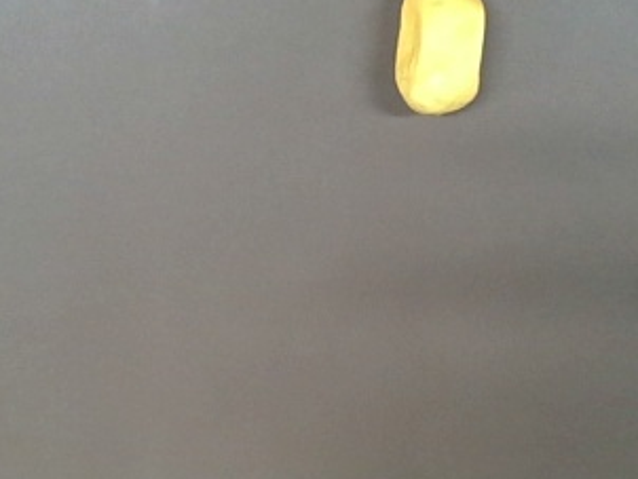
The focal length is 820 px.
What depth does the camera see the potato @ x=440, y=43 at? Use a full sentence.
The z-distance from the camera to the potato @ x=440, y=43 is 54.9 centimeters.
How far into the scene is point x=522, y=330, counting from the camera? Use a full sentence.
The camera is separated from point x=522, y=330 by 65.0 centimeters.
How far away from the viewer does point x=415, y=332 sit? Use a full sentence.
From the viewpoint of this photo, point x=415, y=332 is 64.8 centimeters away.
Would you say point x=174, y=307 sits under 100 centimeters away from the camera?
Yep.
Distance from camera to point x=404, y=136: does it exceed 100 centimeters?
Nope.
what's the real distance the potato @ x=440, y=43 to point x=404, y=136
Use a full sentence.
The estimated distance from point x=404, y=136 to the potato @ x=440, y=43 is 8.4 centimeters.
